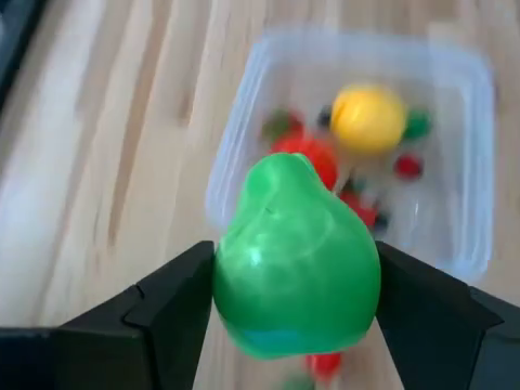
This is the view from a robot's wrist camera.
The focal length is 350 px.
1. A robot ignoring depth compares the image sizes of the green toy pear and the red tomato @ 323,364. Would it underestimate or overestimate the true size of the red tomato @ 323,364 relative to the green toy pear?
underestimate
2. If the two objects were slid sideways until they lined up along the camera's line of sight, which would block the other from view, the green toy pear or the yellow fruit @ 368,109?
the green toy pear
